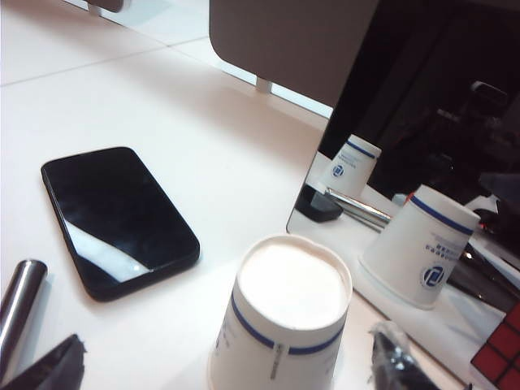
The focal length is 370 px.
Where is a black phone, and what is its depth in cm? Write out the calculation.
Location: (118, 215)
Endpoints: (64, 238), (166, 195)
Size in pixels = sqrt((166 - 64)^2 + (238 - 195)^2) = 111 px
True size: about 8.2 cm
Distance = focal length * true size / size in pixels = 370 * 8.2 / 111 = 27.3 cm
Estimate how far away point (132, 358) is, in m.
0.215
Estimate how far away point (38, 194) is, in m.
0.308
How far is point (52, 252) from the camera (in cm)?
26.5
